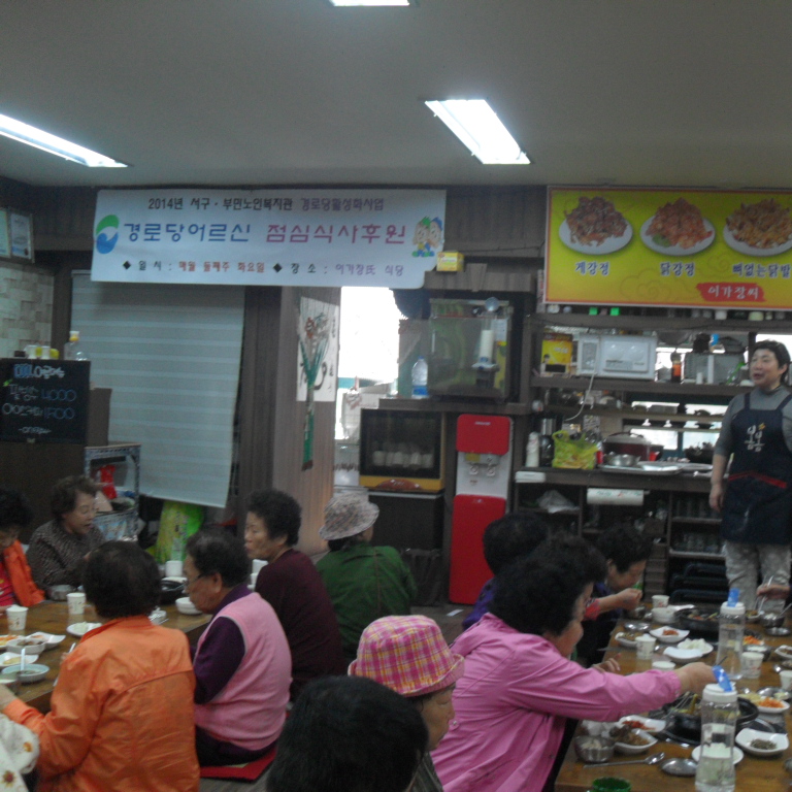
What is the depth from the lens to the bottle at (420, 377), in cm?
686.4
